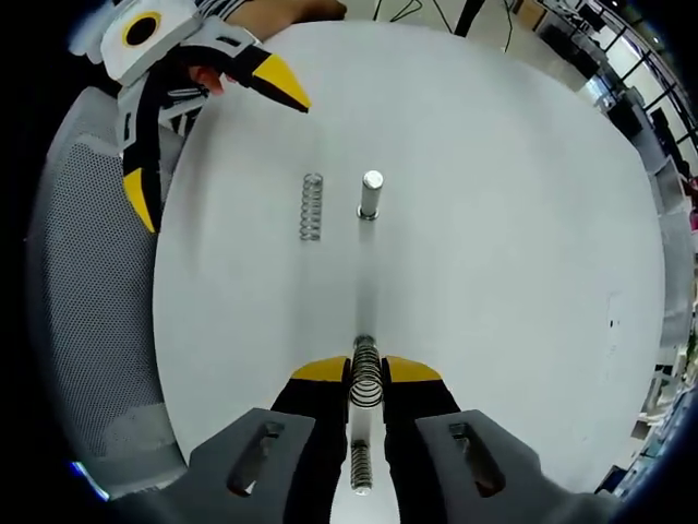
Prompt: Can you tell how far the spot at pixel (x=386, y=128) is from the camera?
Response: 19.1 cm.

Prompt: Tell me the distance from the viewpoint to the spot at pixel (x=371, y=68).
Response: 20.7 cm.

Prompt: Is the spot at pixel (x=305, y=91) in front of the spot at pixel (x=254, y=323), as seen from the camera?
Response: No.

